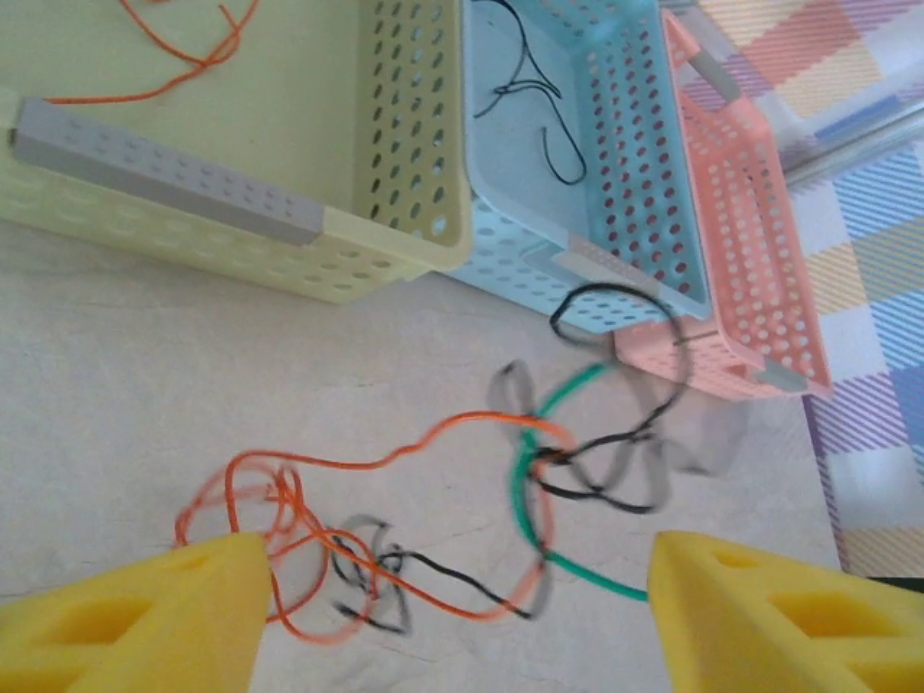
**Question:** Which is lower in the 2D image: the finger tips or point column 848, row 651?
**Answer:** point column 848, row 651

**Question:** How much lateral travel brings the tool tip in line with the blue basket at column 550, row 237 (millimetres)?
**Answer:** right: 44 millimetres

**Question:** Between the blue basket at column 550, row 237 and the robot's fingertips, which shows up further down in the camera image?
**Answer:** the robot's fingertips

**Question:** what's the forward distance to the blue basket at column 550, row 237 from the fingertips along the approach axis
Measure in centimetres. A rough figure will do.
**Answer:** ~19 centimetres

